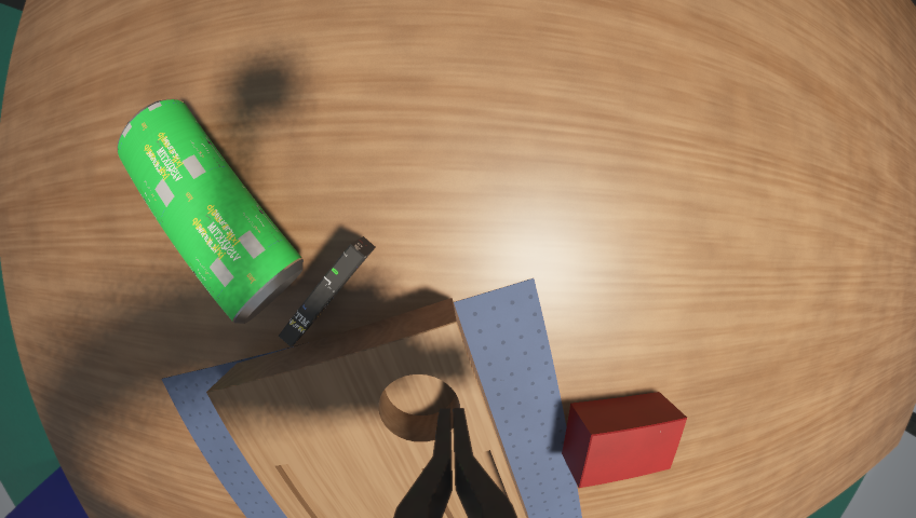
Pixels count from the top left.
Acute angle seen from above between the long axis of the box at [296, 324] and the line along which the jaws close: 47 degrees
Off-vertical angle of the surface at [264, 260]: 44 degrees
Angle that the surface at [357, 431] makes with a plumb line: 90 degrees
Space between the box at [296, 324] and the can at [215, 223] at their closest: 0.5 in
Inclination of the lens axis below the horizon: 80 degrees
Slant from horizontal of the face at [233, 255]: 24 degrees
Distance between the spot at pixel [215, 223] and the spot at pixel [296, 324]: 2.6 in
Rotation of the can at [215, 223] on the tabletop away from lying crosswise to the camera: 50 degrees
